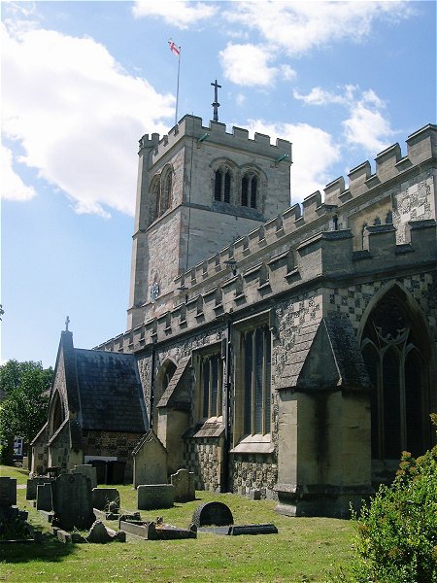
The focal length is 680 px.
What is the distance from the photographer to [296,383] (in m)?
13.9

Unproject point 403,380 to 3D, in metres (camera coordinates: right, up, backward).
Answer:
(4.23, -2.03, -15.48)

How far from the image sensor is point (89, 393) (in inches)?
1019

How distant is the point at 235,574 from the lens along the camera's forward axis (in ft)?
25.8

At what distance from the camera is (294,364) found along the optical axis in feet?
47.2

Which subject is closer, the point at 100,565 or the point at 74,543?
the point at 100,565

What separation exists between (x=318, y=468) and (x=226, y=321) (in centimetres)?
649

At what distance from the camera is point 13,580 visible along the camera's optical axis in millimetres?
7520

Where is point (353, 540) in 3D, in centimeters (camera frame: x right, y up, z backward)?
(120, -220, -600)

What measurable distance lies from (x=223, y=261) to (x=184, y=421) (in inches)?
348

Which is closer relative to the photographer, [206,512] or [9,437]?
[206,512]

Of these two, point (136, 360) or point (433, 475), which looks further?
point (136, 360)

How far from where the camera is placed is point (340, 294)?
1484 cm

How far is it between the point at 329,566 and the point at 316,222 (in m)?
16.0

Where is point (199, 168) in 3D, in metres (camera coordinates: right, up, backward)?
(-1.07, 6.91, -38.16)

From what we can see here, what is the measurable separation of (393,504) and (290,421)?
26.5ft

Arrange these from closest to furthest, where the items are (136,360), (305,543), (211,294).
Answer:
(305,543), (211,294), (136,360)

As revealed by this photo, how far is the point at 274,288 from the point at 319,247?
221cm

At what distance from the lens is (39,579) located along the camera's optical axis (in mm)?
7613

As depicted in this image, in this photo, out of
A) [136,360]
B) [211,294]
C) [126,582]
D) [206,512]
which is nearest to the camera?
[126,582]

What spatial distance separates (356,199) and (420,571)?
55.0 feet

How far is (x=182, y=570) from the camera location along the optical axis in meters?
8.16

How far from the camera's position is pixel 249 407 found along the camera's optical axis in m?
18.2
